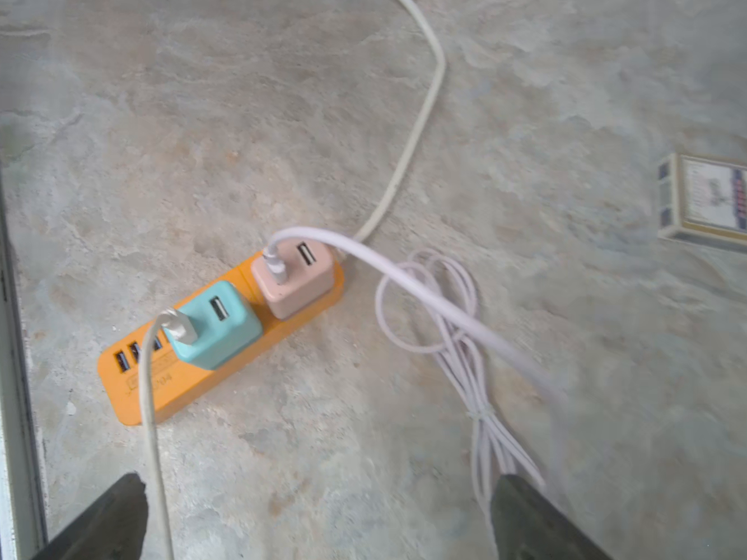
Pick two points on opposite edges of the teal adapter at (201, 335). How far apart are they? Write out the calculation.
True span ≈ 4.5 cm
Edge pixels: (176, 354), (248, 303)
Apparent span = √((248 - 176)² + (354 - 303)²) = 88 px
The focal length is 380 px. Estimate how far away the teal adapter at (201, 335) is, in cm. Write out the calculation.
Distance = focal length × true span / apparent span = 380 × 4.5 / 88 = 19.4 cm
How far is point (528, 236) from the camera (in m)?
0.285
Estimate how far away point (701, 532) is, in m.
0.222
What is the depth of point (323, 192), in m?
0.302
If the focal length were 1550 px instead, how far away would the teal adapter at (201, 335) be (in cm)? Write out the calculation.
Distance = focal length × true span / apparent span = 1550 × 4.5 / 88 = 79.3 cm
